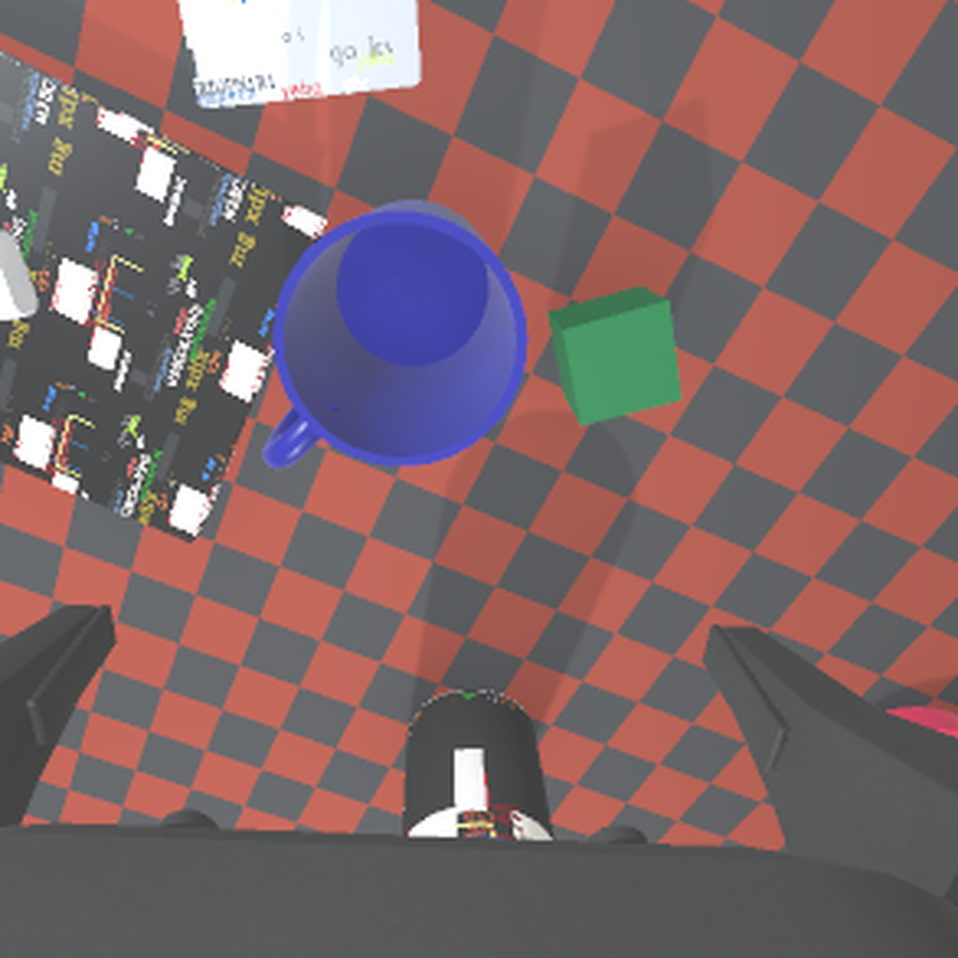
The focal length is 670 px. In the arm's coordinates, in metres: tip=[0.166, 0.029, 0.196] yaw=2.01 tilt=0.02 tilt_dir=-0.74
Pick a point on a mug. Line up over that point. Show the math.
Mug: at (400, 328)
Spot straight below the gripper: (426, 352)
Error right in the image: about -0.011 m
Error up in the image: about 0.010 m
Image right, in the arm's axes = (cos(yaw), sin(yaw)) = (cos(2.01), sin(2.01)) = (-0.425, 0.905)
Image up, in the arm's axes = (-sin(yaw), cos(yaw)) = (-0.905, -0.425)
Move = error right * image right + error up * image up = -0.011 * (-0.425, 0.905) + 0.010 * (-0.905, -0.425) = (-0.004, -0.014) m
New position = tip + move = (0.166, 0.029) + (-0.004, -0.014) = (0.162, 0.015) m
Length of the move = sqrt((-0.004)^2 + (-0.014)^2) = 0.015 m
Lined up before the move (within 0.02 m)? 0.015 < 0.02, so yes
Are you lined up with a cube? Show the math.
Cube: at (616, 354)
Spot straight below the gripper: (426, 352)
Error right in the image: about 0.073 m
Error up in the image: about 0.010 m
Image right, in the arm's axes = (cos(yaw), sin(yaw)) = (cos(2.01), sin(2.01)) = (-0.425, 0.905)
Image up, in the arm's axes = (-sin(yaw), cos(yaw)) = (-0.905, -0.425)
Move = error right * image right + error up * image up = 0.073 * (-0.425, 0.905) + 0.010 * (-0.905, -0.425) = (-0.040, 0.062) m
New position = tip + move = (0.166, 0.029) + (-0.040, 0.062) = (0.126, 0.091) m
Length of the move = sqrt((-0.040)^2 + 0.062^2) = 0.074 m
Lined up (within 0.02 m)? 0.074 >= 0.02, so no
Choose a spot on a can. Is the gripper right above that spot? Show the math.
Can: at (475, 769)
Spot straight below the gripper: (426, 352)
Error right in the image: about 0.032 m
Error up in the image: about -0.185 m
Image right, in the arm's axes = (cos(yaw), sin(yaw)) = (cos(2.01), sin(2.01)) = (-0.425, 0.905)
Image up, in the arm's axes = (-sin(yaw), cos(yaw)) = (-0.905, -0.425)
Move = error right * image right + error up * image up = 0.032 * (-0.425, 0.905) + (-0.185) * (-0.905, -0.425) = (0.154, 0.108) m
New position = tip + move = (0.166, 0.029) + (0.154, 0.108) = (0.320, 0.137) m
Length of the move = sqrt(0.154^2 + 0.108^2) = 0.188 m
Lined up (within 0.02 m)? 0.188 >= 0.02, so no
